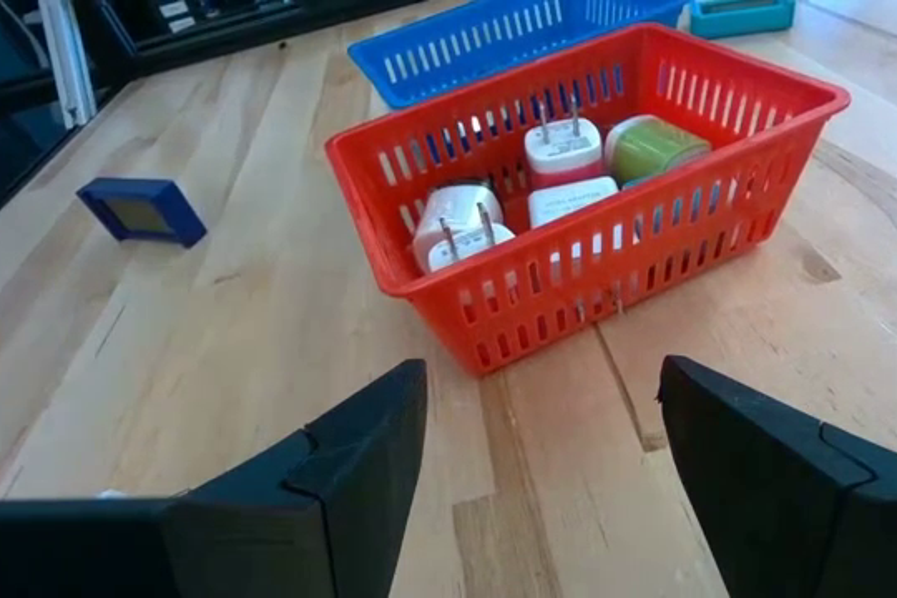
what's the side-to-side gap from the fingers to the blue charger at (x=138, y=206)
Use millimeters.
207 millimeters left
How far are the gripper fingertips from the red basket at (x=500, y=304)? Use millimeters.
56 millimeters
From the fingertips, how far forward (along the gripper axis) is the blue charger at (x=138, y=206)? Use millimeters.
188 millimeters
